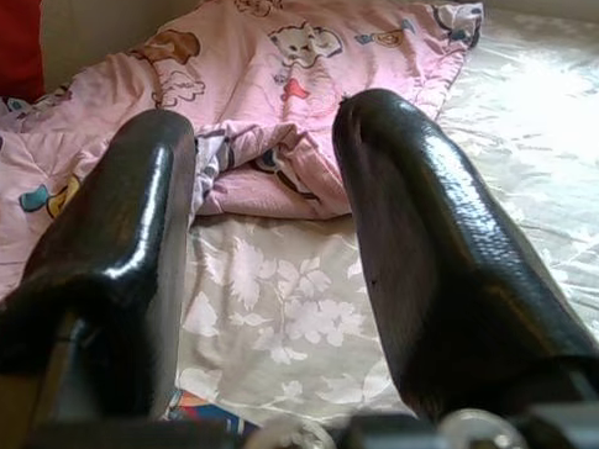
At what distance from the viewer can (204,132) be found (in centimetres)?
66.7

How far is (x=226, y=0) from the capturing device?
4.013 feet

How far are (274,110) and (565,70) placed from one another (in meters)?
0.662

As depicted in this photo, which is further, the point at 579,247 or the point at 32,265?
the point at 579,247

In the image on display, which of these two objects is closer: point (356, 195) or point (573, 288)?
point (356, 195)

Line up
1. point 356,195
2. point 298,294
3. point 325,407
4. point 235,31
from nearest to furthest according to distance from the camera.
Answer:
point 356,195 < point 325,407 < point 298,294 < point 235,31

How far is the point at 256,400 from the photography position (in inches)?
19.26

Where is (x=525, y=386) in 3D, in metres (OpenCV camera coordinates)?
(0.030, 0.022, 0.070)

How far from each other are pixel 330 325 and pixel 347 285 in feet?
0.208

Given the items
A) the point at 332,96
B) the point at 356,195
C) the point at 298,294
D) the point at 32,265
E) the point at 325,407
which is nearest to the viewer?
the point at 32,265

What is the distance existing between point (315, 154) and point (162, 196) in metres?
0.624

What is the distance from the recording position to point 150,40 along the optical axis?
1.079 m

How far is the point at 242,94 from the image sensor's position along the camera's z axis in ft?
2.831

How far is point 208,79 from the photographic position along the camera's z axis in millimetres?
911

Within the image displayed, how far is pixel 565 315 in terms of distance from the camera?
0.071 m

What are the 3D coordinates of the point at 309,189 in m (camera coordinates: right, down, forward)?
(0.012, -0.048, 0.679)

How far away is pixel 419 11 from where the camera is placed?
1183mm

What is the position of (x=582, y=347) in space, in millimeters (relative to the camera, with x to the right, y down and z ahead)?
(37, 16, 68)

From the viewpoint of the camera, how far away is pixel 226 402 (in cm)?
48.0

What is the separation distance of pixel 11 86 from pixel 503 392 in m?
1.033

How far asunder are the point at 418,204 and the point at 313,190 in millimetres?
613

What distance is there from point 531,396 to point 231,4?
4.210 ft

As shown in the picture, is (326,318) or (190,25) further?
(190,25)
